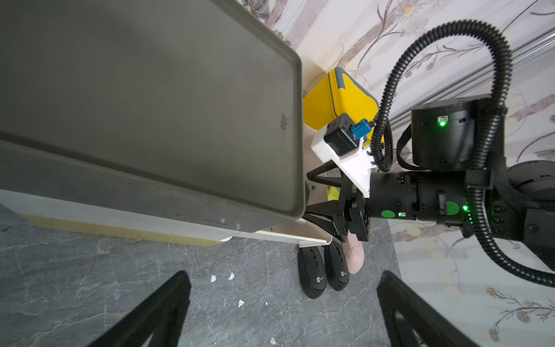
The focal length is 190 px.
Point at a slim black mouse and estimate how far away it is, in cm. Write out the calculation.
Pixel: (311, 263)
Edges: (299, 274), (325, 271)
Size in the image = √((325 - 299)² + (274 - 271)²) = 26 px
True size ≈ 5.6 cm
Depth = focal length · true size / size in the image = 190 · 5.6 / 26 = 40.9 cm
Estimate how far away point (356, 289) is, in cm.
49.7
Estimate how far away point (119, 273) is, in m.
0.233
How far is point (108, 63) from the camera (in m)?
0.114
